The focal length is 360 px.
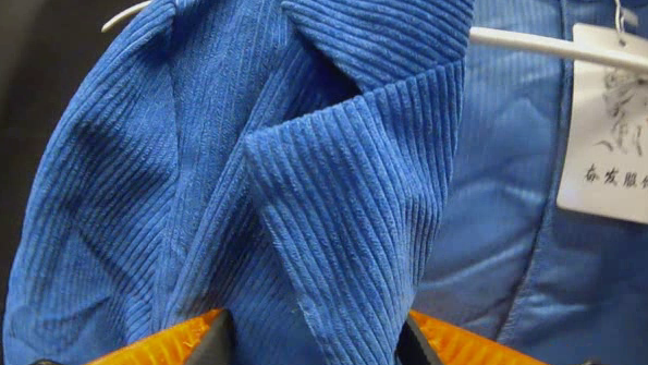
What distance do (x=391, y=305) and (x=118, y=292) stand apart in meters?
0.132

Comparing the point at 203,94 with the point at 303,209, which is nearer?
the point at 303,209

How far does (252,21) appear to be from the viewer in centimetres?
13.3

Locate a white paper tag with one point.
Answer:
[613, 129]

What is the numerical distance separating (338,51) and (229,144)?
0.190ft

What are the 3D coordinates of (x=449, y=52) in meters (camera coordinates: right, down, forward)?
(0.041, -0.047, 0.100)

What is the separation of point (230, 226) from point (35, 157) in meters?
0.584

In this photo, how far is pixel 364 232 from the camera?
0.334 feet

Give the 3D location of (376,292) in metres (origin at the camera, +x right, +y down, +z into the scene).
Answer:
(0.016, 0.039, 0.103)

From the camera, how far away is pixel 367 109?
10.1cm

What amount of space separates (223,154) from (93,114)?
0.204ft

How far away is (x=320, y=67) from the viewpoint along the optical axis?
4.63 inches

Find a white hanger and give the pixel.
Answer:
(604, 58)

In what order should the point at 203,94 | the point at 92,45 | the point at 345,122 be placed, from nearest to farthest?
1. the point at 345,122
2. the point at 203,94
3. the point at 92,45

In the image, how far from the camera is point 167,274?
13.7 centimetres

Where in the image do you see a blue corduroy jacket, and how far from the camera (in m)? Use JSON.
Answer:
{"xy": [324, 190], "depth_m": 0.101}

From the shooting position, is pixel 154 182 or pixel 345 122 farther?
pixel 154 182

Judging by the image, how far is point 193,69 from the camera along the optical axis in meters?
0.145

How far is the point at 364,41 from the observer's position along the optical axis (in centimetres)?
10.7

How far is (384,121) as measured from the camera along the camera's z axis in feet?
0.336
